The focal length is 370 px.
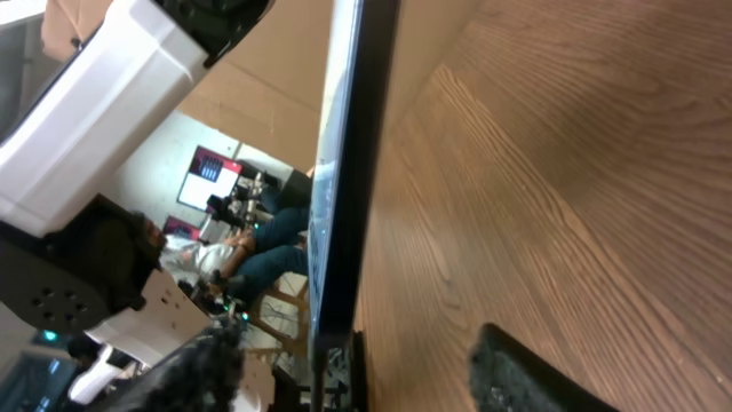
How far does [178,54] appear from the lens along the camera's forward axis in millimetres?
207

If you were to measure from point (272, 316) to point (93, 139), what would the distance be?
2496 mm

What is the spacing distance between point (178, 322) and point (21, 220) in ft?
0.480

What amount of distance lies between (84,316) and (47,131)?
0.134 metres

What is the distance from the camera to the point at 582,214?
1.077 feet

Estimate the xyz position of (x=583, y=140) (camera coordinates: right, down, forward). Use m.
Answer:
(0.216, -0.063, 0.360)

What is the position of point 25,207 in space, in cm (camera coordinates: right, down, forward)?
(-21.8, 0.2, 23.7)

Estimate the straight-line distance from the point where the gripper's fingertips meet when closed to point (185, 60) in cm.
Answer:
19.2

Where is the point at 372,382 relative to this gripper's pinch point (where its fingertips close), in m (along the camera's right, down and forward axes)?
(0.013, 0.211, 0.414)

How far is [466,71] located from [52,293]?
62.2cm

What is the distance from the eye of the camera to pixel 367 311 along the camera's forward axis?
60.2 cm

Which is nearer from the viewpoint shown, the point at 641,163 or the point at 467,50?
the point at 641,163

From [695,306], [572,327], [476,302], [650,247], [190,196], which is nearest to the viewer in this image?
[695,306]

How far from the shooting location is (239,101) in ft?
2.503

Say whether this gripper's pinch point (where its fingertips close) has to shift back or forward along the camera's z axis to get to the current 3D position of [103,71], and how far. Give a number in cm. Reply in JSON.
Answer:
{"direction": "forward", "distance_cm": 11.3}

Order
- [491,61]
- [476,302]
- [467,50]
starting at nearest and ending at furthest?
[476,302] → [491,61] → [467,50]

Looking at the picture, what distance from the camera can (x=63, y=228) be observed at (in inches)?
10.41

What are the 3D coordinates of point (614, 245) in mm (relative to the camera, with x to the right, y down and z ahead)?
(200, 32, 292)

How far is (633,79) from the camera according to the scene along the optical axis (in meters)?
0.338

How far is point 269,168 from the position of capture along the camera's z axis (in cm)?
356.2

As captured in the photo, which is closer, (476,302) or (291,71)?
(476,302)

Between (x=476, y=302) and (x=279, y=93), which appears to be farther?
(x=279, y=93)

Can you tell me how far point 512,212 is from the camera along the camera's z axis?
1.328ft

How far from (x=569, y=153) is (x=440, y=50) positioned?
45.8 cm

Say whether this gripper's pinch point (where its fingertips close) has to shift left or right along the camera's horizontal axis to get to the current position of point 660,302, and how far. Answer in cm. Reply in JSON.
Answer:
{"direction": "right", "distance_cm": 20.2}

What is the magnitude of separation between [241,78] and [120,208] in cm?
49.0

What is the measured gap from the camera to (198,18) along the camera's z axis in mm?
202
